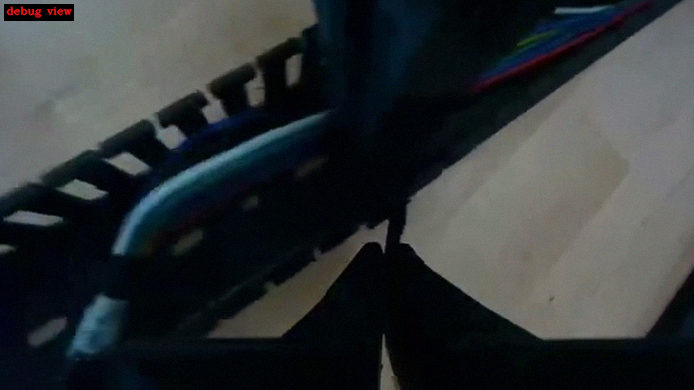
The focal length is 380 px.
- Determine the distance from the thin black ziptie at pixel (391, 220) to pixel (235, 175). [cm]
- 6.6 cm
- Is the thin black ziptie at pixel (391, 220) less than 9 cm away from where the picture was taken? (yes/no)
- no
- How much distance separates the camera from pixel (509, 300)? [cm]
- 14.9 cm
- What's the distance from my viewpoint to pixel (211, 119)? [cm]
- 14.0 cm
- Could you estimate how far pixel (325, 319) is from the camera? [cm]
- 6.4 cm
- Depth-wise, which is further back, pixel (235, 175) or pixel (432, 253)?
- pixel (432, 253)
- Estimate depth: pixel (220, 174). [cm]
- 10.1 cm
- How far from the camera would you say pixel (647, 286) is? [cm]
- 15.9 cm
